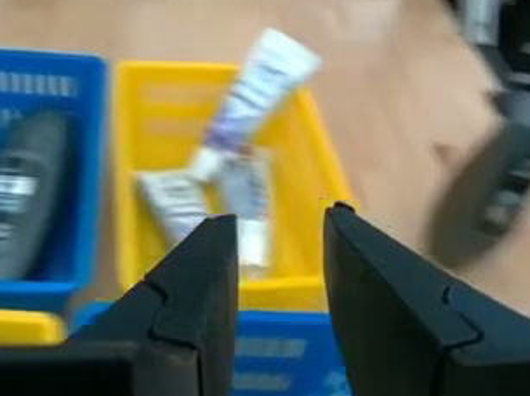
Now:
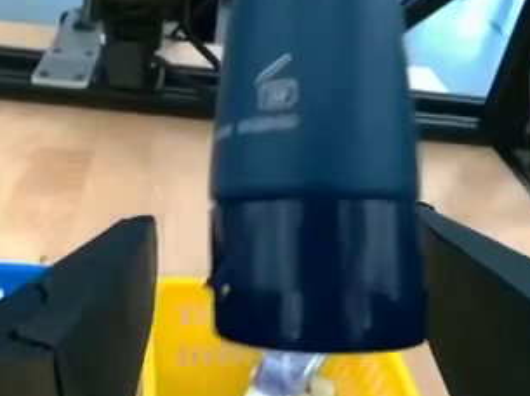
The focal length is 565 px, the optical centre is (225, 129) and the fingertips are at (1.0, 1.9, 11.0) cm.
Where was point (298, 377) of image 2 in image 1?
[236, 135]
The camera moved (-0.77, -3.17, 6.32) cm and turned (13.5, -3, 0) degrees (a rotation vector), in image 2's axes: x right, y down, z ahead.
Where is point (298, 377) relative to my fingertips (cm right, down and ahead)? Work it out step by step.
Same point in image 1: (236, 135)
Lens distortion: small
Corrected for the turn = (236, 135) rotated by (-13.5, 3, 0) degrees = (267, 271)
Parallax in y = 271 - 377 = -106 px
Pixels from centre = 271 - 129 = 142 px
Depth = (focal length * move down - pixels from centre * move ahead) / parallax = (565 * (-3.17) - 142 * 6.32) / (-106) = (-1791.05 - 897.44) / (-106) = -2688.49 / (-106) = 25.4 cm
Right of the camera: about 3.3 cm
Down from the camera: about 11.3 cm
From the fingertips = (right, down, depth) - fingertips = (3.3, 11.3, 25.4) - (1.0, 1.9, 11.0) = (2.3, 9.4, 14.4) cm
Between the fingers? no
